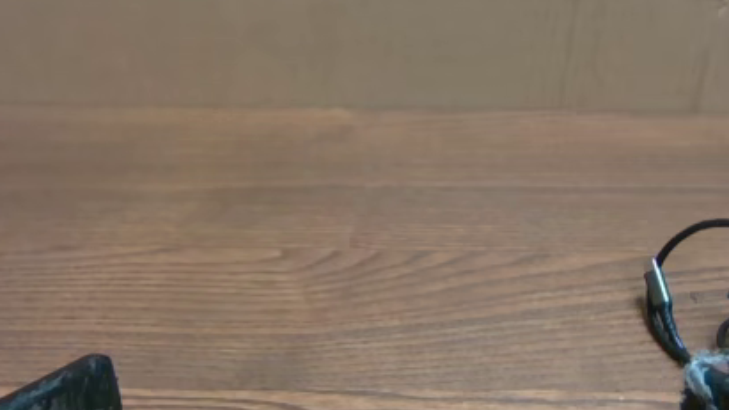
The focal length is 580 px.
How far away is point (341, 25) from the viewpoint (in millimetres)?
580

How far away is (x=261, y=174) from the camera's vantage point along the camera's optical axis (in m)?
0.504

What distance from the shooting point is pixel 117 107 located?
0.642m

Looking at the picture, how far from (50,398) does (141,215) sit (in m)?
0.395

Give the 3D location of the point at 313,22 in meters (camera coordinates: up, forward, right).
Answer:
(0.184, 0.580, -0.051)

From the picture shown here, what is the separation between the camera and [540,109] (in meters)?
0.605

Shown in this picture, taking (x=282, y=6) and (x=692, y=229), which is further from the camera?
(x=282, y=6)

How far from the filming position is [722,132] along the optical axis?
54.7 cm

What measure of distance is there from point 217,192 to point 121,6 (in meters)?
0.252

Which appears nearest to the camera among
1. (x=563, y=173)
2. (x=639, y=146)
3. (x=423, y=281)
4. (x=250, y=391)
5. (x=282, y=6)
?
(x=250, y=391)

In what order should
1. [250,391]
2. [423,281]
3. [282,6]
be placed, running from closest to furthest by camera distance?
[250,391] → [423,281] → [282,6]

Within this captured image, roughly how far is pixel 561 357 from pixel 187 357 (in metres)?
0.207

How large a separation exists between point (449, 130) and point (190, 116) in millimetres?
270

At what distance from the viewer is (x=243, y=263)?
398mm

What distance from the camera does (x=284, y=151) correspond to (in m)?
0.539

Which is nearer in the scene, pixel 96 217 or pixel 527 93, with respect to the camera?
pixel 96 217

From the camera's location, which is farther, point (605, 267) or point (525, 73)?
point (525, 73)

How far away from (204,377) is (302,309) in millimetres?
68

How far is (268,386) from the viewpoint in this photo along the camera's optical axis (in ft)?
1.015

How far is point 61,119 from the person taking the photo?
61.7 cm

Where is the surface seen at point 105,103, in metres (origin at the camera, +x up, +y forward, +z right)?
(0.111, 0.648, -0.282)

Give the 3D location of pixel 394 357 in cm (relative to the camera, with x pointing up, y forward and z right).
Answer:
(-8.4, 32.2, 1.7)

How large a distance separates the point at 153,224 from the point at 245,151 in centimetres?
12.7
